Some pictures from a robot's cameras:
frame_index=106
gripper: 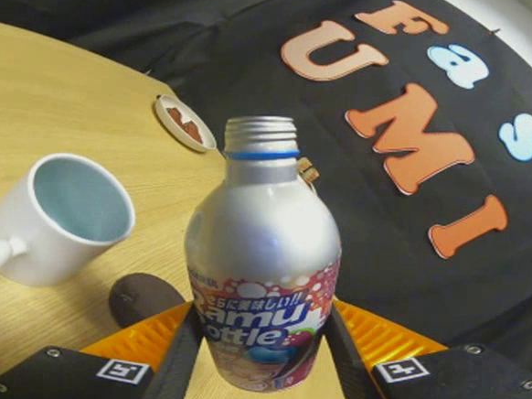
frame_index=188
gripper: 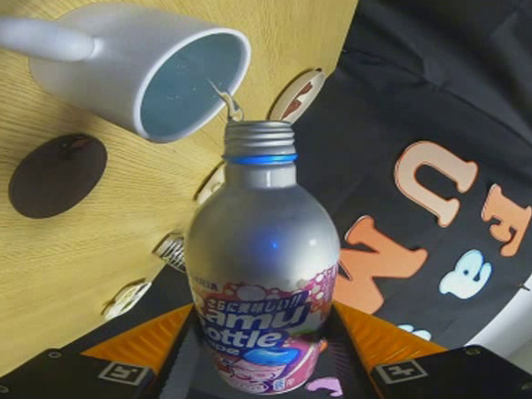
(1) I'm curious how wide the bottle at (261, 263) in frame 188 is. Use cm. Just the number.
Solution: 6.3
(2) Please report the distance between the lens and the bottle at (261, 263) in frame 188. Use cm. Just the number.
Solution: 10.3
